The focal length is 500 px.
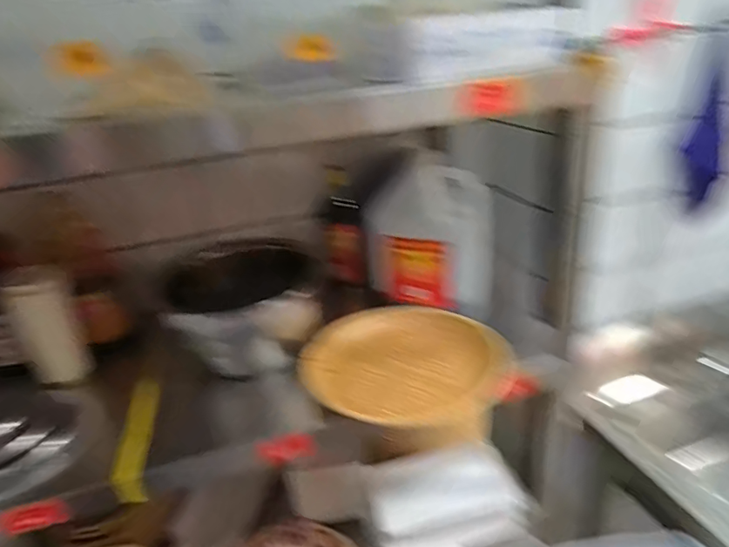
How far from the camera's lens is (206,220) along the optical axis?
1.20 meters

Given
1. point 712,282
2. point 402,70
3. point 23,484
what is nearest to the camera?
point 402,70

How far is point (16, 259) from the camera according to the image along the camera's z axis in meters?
0.86

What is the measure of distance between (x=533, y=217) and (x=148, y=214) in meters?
0.74

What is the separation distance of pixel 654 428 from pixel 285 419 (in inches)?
31.88

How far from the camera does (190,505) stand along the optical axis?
995 mm

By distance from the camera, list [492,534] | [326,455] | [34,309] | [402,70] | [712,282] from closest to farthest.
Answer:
[402,70]
[34,309]
[492,534]
[326,455]
[712,282]

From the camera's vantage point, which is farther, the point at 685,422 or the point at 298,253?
the point at 685,422

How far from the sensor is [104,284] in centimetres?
102.4

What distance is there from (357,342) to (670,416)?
73.3 centimetres

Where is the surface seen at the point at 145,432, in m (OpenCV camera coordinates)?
(-0.308, 0.224, 0.711)

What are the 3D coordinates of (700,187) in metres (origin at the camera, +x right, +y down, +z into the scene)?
(0.676, -0.173, 1.013)

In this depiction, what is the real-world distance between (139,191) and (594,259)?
922 mm

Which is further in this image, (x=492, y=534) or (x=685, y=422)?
(x=685, y=422)

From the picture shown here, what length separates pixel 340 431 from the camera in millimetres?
1024

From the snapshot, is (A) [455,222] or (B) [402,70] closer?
(B) [402,70]

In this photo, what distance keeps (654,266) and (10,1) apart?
1.27m

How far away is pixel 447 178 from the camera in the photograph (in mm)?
846

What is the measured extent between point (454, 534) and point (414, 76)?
79.8 centimetres

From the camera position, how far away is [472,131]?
3.433 ft

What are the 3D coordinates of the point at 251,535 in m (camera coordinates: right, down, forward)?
(-0.223, 0.516, 0.994)

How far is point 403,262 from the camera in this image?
874mm

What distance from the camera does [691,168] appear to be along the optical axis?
989 millimetres
